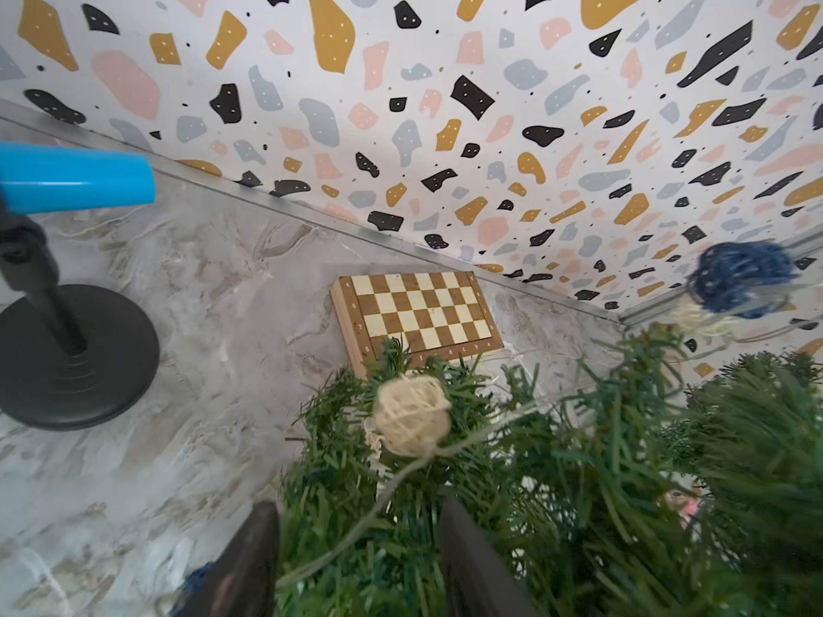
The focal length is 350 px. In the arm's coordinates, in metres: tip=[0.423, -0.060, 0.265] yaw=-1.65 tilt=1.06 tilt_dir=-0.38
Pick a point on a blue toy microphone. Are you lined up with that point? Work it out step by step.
Blue toy microphone: at (67, 361)
Where the gripper would land if it went straight down: (223, 526)
Error right in the picture ≈ -0.139 m
Error up in the picture ≈ 0.106 m
Picture right, in the arm's axes = (cos(yaw), sin(yaw)) = (cos(-1.65), sin(-1.65)) = (-0.079, -0.997)
Picture up, in the arm's axes = (-sin(yaw), cos(yaw)) = (0.997, -0.079)
Move = error right · picture right + error up · picture up = -0.139 · (-0.079, -0.997) + 0.106 · (0.997, -0.079) = (0.117, 0.130) m
New position = tip + move = (0.423, -0.060) + (0.117, 0.130) = (0.540, 0.070) m
Distance to move = √(0.117² + 0.130²) = 0.175 m
Lined up (within 0.02 m)? 0.175 ≥ 0.02, so no
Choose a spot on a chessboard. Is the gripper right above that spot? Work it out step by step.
Chessboard: at (427, 309)
Where the gripper would land if it went straight down: (223, 526)
Error right in the picture ≈ 0.208 m
Error up in the picture ≈ 0.233 m
Picture right, in the arm's axes = (cos(yaw), sin(yaw)) = (cos(-1.65), sin(-1.65)) = (-0.079, -0.997)
Picture up, in the arm's axes = (-sin(yaw), cos(yaw)) = (0.997, -0.079)
Move = error right · picture right + error up · picture up = 0.208 · (-0.079, -0.997) + 0.233 · (0.997, -0.079) = (0.216, -0.226) m
New position = tip + move = (0.423, -0.060) + (0.216, -0.226) = (0.639, -0.286) m
Distance to move = √(0.216² + (-0.226)²) = 0.313 m
Lined up (within 0.02 m)? 0.313 ≥ 0.02, so no
